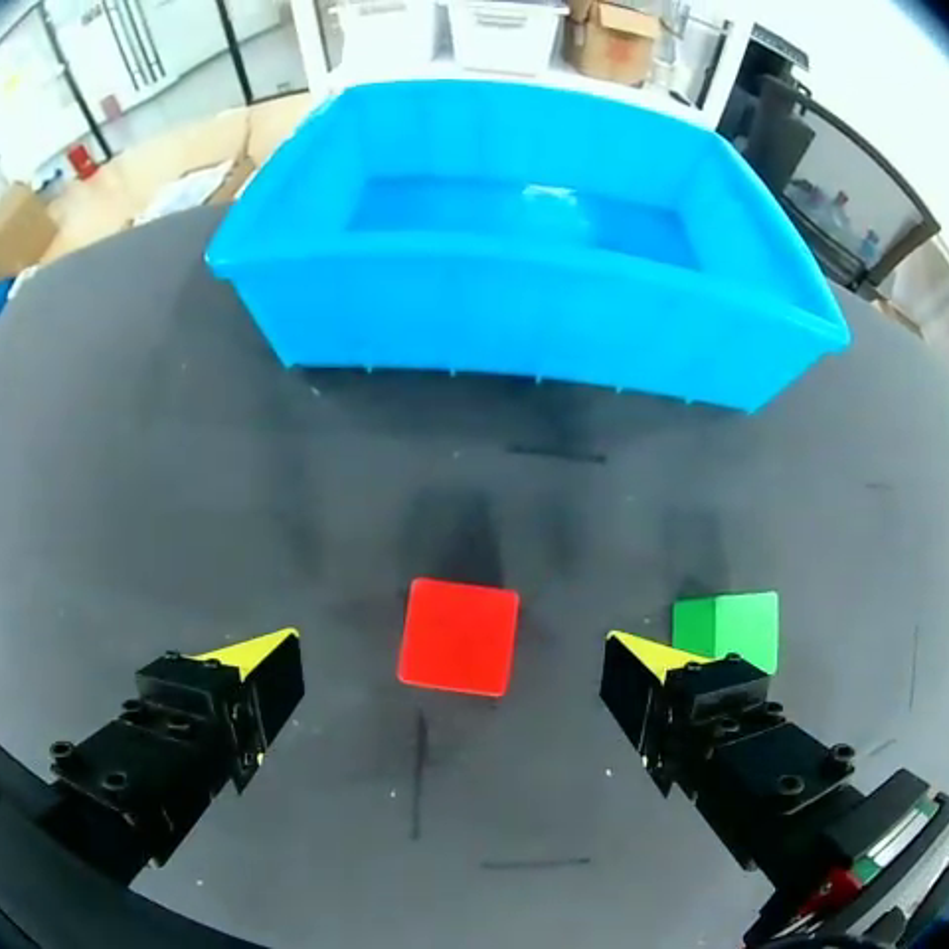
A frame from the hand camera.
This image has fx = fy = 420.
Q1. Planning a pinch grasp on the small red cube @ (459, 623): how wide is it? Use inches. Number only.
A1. 1.2

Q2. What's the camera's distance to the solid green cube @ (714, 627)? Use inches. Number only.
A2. 4.3

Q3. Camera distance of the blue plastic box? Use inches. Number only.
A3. 3.9

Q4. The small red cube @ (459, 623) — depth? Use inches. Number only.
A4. 4.3

